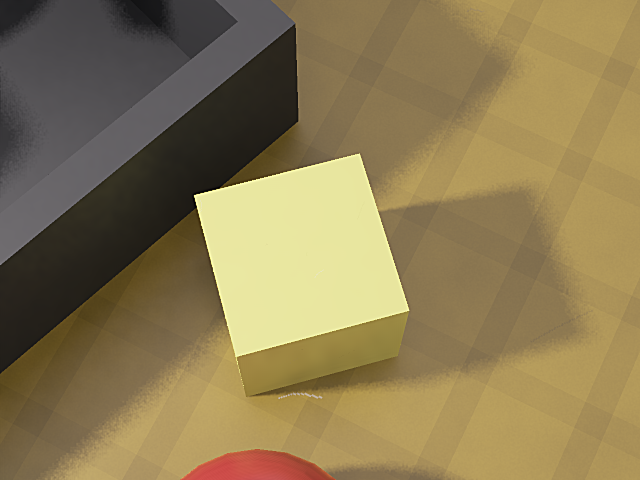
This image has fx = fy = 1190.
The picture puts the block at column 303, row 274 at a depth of 38.8 cm.
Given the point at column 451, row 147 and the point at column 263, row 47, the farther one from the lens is the point at column 451, row 147.
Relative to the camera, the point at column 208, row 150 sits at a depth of 42.5 cm.
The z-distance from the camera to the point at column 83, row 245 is 40.6 cm.
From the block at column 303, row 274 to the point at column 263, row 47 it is 7.7 cm.
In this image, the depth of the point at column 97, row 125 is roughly 46.6 cm.
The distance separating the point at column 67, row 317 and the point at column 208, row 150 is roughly 8.3 cm.
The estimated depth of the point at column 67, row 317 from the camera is 44.2 cm.
